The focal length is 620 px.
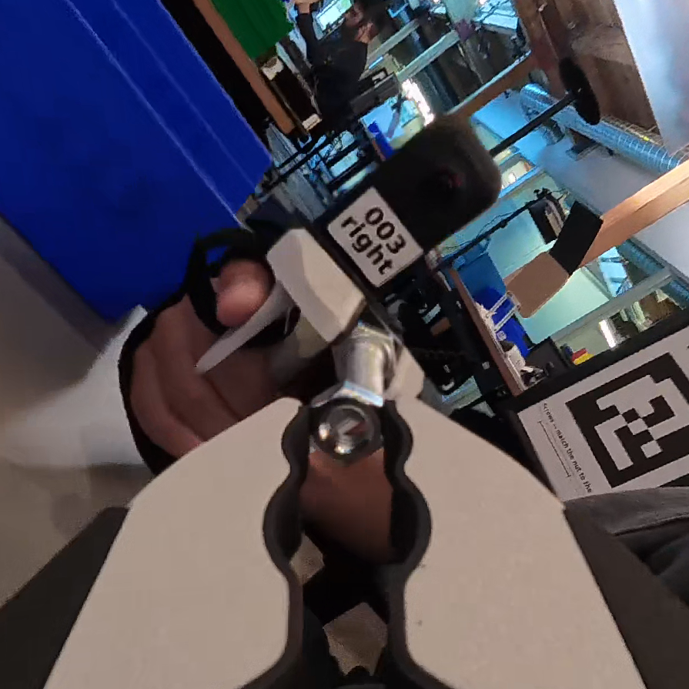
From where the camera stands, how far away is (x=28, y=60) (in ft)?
1.02

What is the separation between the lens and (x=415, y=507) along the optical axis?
0.302 feet

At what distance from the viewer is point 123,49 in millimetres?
492

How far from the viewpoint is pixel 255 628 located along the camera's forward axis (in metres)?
0.07

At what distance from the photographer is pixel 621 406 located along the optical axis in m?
0.84
